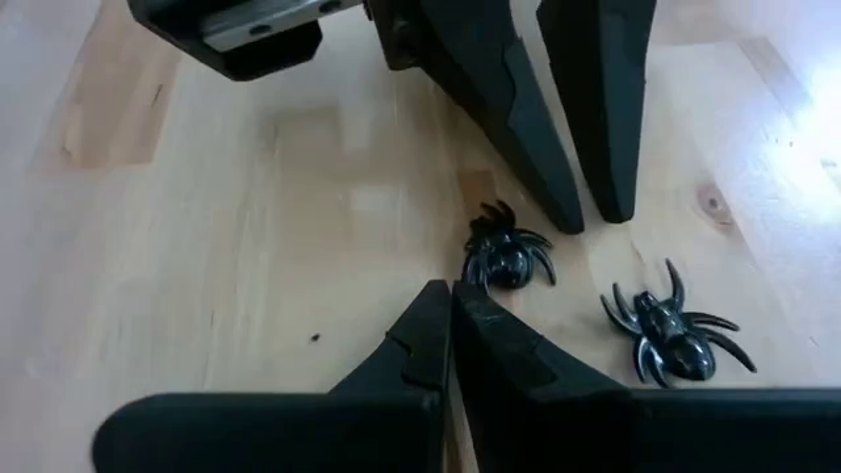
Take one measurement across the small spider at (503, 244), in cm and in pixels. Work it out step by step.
Physical size ≈ 2.3 cm
Endpoints: (465, 249), (547, 240)
Apparent size = √((547 - 465)² + (249 - 240)²) = 82 px
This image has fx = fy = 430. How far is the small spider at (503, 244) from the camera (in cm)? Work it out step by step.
Depth = focal length · physical size / apparent size = 430 · 2.3 / 82 = 12.1 cm
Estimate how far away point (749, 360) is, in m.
0.098
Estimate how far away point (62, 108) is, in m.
0.154
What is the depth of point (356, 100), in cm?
14.8
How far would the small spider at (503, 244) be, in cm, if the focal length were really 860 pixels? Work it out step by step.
Depth = focal length · physical size / apparent size = 860 · 2.3 / 82 = 24.1 cm
